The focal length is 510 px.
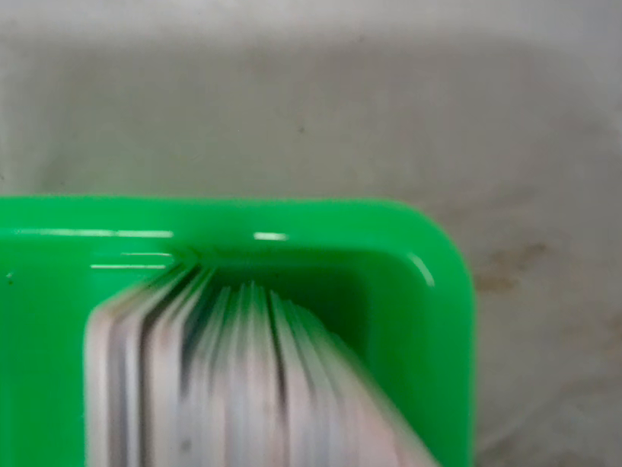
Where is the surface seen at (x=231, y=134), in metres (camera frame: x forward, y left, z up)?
(0.099, 0.016, 0.018)

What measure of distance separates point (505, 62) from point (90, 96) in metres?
0.080

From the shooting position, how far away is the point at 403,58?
0.316 feet

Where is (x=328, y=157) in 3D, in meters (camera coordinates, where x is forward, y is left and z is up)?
(0.098, -0.003, 0.013)

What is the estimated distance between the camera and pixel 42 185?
0.339 feet

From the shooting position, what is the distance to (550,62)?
0.094 meters

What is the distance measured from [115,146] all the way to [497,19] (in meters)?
0.076

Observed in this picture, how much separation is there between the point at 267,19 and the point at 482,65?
4.1cm

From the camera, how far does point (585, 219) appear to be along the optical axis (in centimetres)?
9.5

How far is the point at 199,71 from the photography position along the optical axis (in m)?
0.100

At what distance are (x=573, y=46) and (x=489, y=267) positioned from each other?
1.54 inches

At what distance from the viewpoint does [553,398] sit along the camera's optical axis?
0.314 feet

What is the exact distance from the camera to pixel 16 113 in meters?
0.103

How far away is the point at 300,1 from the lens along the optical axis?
98 mm

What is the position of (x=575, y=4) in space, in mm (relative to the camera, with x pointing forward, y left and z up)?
(93, -46, 37)

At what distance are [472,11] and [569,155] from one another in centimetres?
3.0

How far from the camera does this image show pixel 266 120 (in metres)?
0.099
